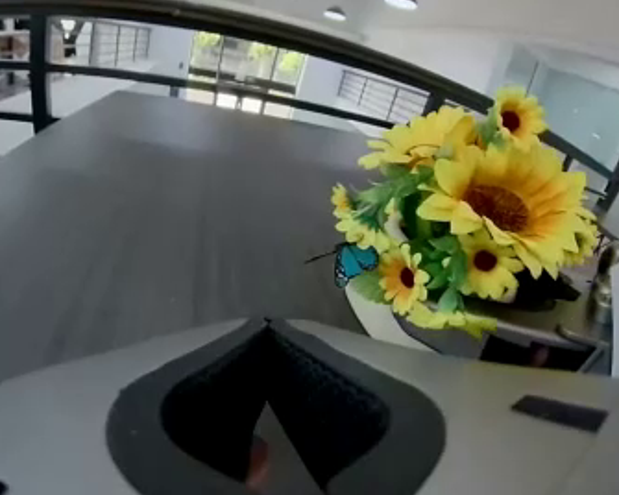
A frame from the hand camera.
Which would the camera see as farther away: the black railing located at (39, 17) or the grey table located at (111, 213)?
The black railing
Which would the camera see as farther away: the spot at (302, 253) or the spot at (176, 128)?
The spot at (176, 128)
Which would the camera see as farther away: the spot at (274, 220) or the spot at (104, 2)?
The spot at (104, 2)
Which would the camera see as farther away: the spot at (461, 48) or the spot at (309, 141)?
The spot at (461, 48)
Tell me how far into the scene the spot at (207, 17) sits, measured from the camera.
About 54.9 centimeters
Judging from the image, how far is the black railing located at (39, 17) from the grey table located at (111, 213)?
About 81.1 centimeters
